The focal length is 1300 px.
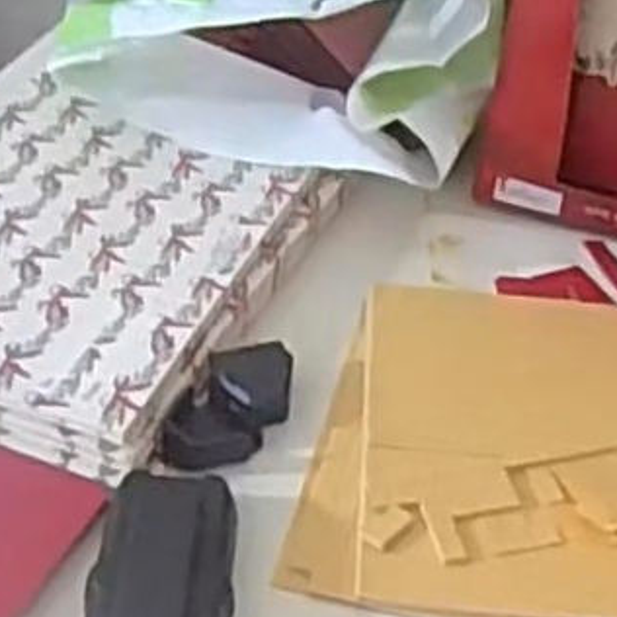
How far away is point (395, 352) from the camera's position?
0.606m

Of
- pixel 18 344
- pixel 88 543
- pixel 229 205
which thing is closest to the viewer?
pixel 88 543

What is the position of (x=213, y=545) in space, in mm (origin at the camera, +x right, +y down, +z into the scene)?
(-36, 90, 500)

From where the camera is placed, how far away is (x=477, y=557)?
1.694 feet

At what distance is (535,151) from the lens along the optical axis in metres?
0.670

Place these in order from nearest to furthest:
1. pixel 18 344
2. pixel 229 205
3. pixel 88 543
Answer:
pixel 88 543 → pixel 18 344 → pixel 229 205

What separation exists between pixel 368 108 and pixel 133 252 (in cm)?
14.8

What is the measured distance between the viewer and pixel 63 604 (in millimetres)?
487

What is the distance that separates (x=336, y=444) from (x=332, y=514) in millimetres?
39

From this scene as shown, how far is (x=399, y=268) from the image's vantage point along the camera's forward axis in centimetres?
66.6

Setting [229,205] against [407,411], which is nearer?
[407,411]

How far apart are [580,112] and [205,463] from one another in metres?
0.279

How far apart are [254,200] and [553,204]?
16.8 centimetres

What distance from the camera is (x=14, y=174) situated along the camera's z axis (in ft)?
2.193

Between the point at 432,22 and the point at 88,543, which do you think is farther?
the point at 432,22

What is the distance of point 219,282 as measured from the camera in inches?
23.90

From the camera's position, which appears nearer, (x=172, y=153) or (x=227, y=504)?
(x=227, y=504)

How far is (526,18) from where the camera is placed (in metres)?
0.641

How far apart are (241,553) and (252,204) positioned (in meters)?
0.204

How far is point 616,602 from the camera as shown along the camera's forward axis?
1.661 feet

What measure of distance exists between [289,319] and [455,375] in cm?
8.7

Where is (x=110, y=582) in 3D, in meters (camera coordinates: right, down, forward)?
(-0.073, 0.101, 0.486)

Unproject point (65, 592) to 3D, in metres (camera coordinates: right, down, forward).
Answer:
(-0.090, 0.106, 0.492)
